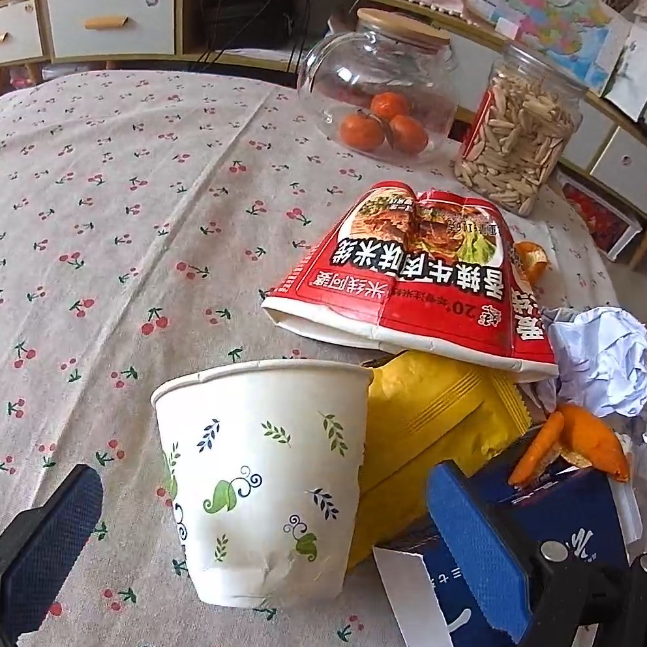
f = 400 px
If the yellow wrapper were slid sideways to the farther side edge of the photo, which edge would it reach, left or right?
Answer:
Left.
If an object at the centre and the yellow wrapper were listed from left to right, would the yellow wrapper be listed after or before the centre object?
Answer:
After.
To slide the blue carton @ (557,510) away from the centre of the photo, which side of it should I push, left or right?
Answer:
Left.
